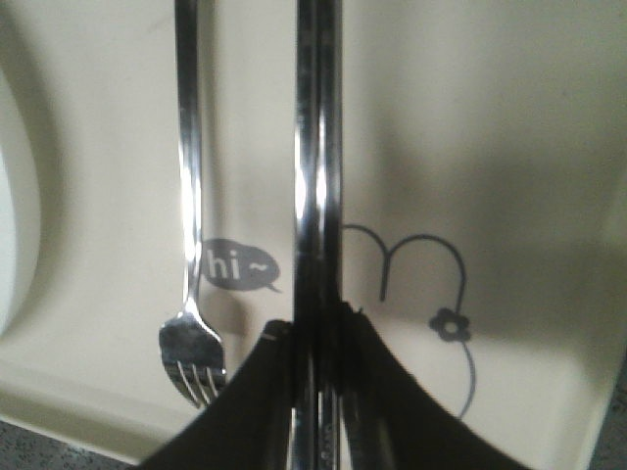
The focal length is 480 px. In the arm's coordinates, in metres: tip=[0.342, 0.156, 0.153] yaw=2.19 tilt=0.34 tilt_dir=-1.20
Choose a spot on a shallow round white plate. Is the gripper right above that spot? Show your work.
Shallow round white plate: pixel (21, 229)
Where the gripper would land: (322, 355)
Offset right in the picture: about -0.112 m
Offset up in the picture: about 0.018 m
Picture right, in the arm's axes = (cos(yaw), sin(yaw)) = (cos(2.19), sin(2.19)) = (-0.580, 0.814)
Picture up, in the arm's axes = (-sin(yaw), cos(yaw)) = (-0.814, -0.580)
Move = offset right * picture right + offset up * picture up = -0.112 * (-0.580, 0.814) + 0.018 * (-0.814, -0.580) = (0.050, -0.102) m
New position = tip + move = (0.342, 0.156) + (0.050, -0.102) = (0.392, 0.054) m
Distance to move = sqrt(0.050^2 + (-0.102)^2) = 0.114 m
Lined up (within 0.02 m)? 0.114 >= 0.02, so no
